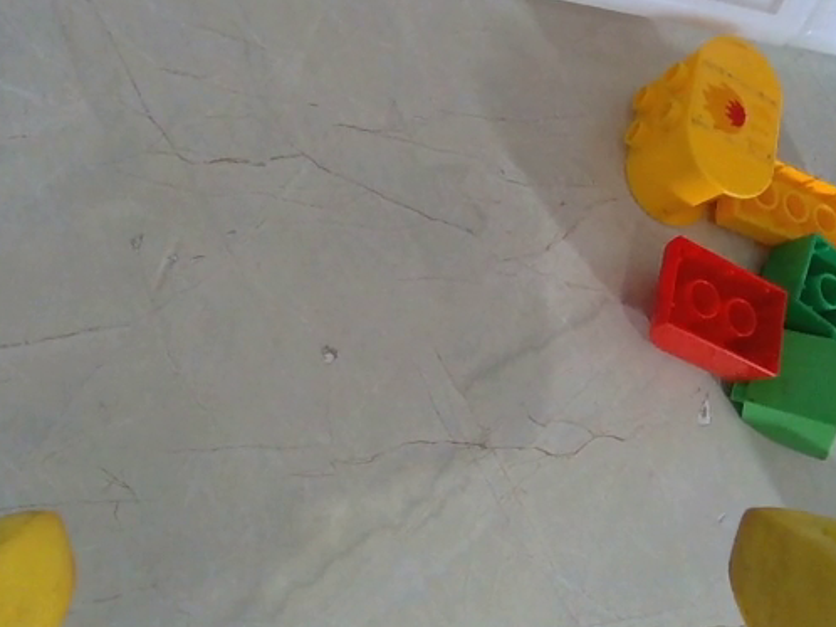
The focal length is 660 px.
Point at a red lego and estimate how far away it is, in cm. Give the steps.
Location: (719, 313)
Edge pixels: (697, 364), (741, 268)
Span in the image = √((741 - 697)² + (364 - 268)²) = 106 px
Real span ≈ 3.5 cm
Depth = focal length · real span / span in the image = 660 · 3.5 / 106 = 21.8 cm
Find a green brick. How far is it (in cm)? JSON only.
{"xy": [835, 303], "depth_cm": 23.6}
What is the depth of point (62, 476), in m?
0.158
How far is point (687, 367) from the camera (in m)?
0.233
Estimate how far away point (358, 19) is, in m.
0.217
